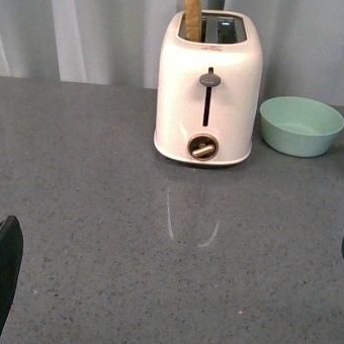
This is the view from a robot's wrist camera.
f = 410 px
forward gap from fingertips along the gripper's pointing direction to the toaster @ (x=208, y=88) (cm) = 36
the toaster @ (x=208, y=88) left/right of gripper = right
